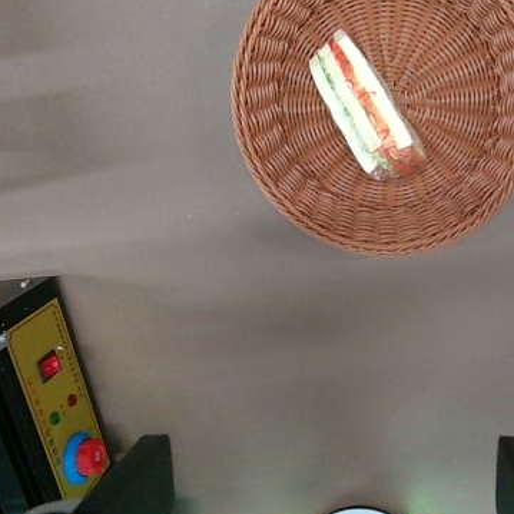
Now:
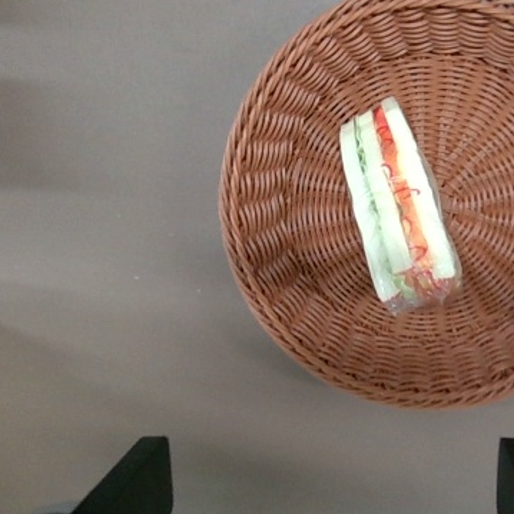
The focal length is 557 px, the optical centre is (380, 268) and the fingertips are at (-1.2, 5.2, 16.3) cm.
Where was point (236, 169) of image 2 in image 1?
[243, 112]
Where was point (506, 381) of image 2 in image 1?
[474, 216]
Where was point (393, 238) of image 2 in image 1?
[364, 129]
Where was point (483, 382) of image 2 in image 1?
[459, 222]
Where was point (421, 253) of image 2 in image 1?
[386, 134]
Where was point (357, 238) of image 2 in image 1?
[342, 141]
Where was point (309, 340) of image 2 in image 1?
[328, 224]
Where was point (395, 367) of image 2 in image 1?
[395, 228]
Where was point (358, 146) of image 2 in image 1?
[325, 72]
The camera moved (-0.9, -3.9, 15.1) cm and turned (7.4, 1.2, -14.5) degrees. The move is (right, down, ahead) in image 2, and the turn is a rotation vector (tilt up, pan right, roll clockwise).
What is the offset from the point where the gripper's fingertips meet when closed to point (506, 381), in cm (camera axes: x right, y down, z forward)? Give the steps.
In image 1: (474, 216)
Lens distortion: small
With the camera's turn undone = (474, 216) rotated by (-7.4, -1.2, 14.5) degrees = (463, 311)
Disparity in y = 311 - 381 = -70 px
Pixels from centre = 311 - 268 = 43 px
Depth = (focal length × move down - pixels from centre × move ahead) / disparity = (557 × (-3.9) - 43 × 15.1) / (-70) = (-2172.3 - 649.3) / (-70) = -2821.6 / (-70) = 40.3 cm
Right of the camera = (x - centre x) × depth / focal length = (506 - 380) × 40.3 / 557 = 9.1 cm
Down from the camera = (y - centre y) × depth / focal length = (381 - 268) × 40.3 / 557 = 8.2 cm
From the fingertips = (right, down, depth) - fingertips = (9.1, 8.2, 40.3) - (-1.2, 5.2, 16.3) = (10.3, 3.0, 24.0) cm
Would closing now pinch that exact spot? no
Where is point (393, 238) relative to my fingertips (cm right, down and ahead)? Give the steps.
In image 1: (364, 129)
Lens distortion: small
With the camera's turn undone = (364, 129) rotated by (-7.4, -1.2, 14.5) degrees = (379, 202)
Disparity in y = 202 - 238 = -36 px
Pixels from centre = 202 - 268 = -66 px
Depth = (focal length × move down - pixels from centre × move ahead) / disparity = (557 × (-3.9) - (-66) × 15.1) / (-36) = (-2172.3 - (-996.6)) / (-36) = -1175.7 / (-36) = 32.7 cm
Right of the camera = (x - centre x) × depth / focal length = (393 - 380) × 32.7 / 557 = 0.8 cm
Down from the camera = (y - centre y) × depth / focal length = (238 - 268) × 32.7 / 557 = -1.8 cm
From the fingertips = (right, down, depth) - fingertips = (0.8, -1.8, 32.7) - (-1.2, 5.2, 16.3) = (2.0, -7.0, 16.4) cm
Would closing now pinch that exact spot? no
